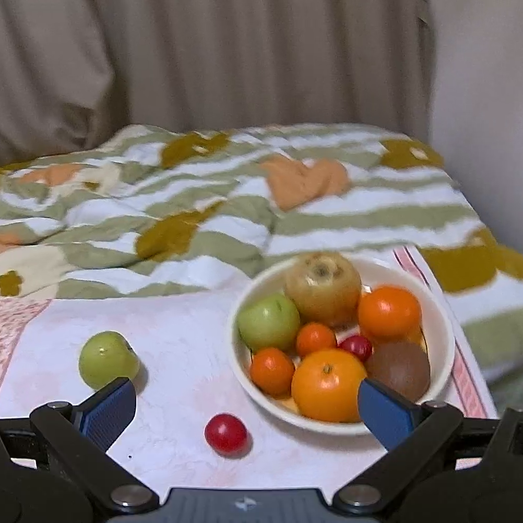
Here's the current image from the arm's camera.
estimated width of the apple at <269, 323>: 53 mm
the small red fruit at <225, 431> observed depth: 276 mm
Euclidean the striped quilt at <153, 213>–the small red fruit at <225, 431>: 718 mm
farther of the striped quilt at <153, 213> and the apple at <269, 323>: the striped quilt
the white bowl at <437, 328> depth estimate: 319 mm
